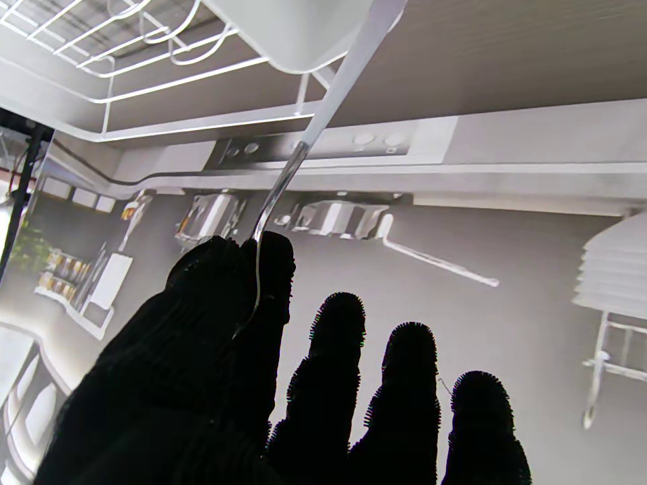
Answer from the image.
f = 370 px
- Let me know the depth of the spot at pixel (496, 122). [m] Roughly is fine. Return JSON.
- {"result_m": 0.36}
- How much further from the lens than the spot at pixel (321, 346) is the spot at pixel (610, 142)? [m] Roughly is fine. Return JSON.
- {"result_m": 0.18}
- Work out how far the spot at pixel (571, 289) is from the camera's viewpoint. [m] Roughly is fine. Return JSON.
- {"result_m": 0.27}
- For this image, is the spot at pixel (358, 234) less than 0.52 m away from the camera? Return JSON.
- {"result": true}
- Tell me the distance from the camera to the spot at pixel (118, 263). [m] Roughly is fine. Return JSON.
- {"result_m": 0.64}
